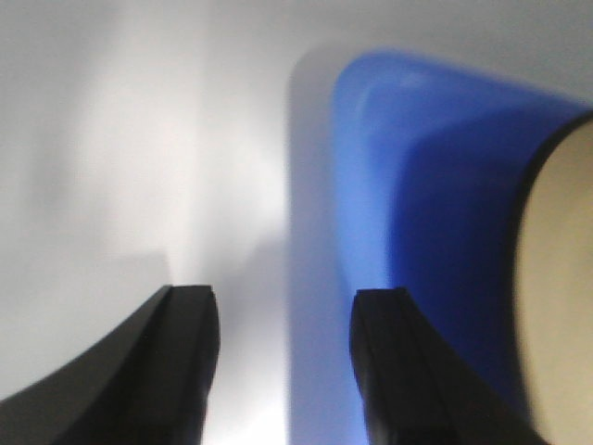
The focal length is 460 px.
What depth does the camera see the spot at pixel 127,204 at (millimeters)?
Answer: 181 mm.
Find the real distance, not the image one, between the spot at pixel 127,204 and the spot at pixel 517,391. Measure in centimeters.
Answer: 15.1 cm.
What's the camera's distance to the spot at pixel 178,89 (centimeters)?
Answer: 20.5 cm.
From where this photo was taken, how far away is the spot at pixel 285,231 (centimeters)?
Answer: 19.8 cm.
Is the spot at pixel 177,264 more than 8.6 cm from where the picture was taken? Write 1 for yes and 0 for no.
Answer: 1
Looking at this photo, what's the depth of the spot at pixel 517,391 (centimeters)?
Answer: 14.4 cm.
